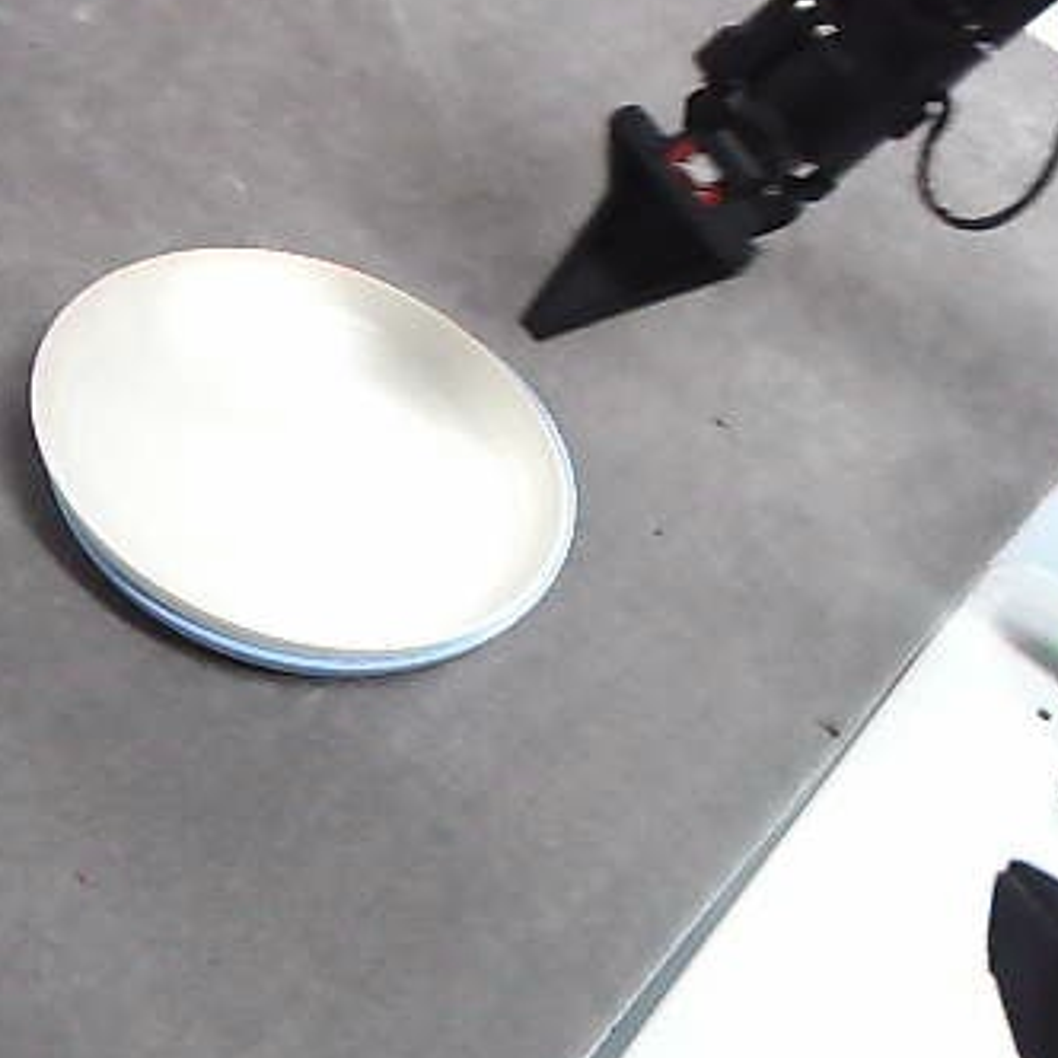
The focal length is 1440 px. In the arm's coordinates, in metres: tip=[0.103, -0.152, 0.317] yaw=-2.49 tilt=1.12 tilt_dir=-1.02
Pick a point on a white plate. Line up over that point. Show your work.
White plate: pixel (297, 463)
Spot straight below the gripper: below the image
Error right in the image ≈ -0.008 m
Error up in the image ≈ 0.341 m
Image right, in the arm's axes = (cos(yaw), sin(yaw)) = (cos(-2.49), sin(-2.49)) = (-0.795, -0.606)
Image up, in the arm's axes = (-sin(yaw), cos(yaw)) = (0.606, -0.795)
Move = error right × image right + error up × image up = -0.008 × (-0.795, -0.606) + 0.341 × (0.606, -0.795) = (0.213, -0.266) m
New position = tip + move = (0.103, -0.152) + (0.213, -0.266) = (0.316, -0.418) m
Length of the move = √(0.213² + (-0.266)²) = 0.341 m
Lined up before the move (within 0.02 m)? 0.341 ≥ 0.02, so no
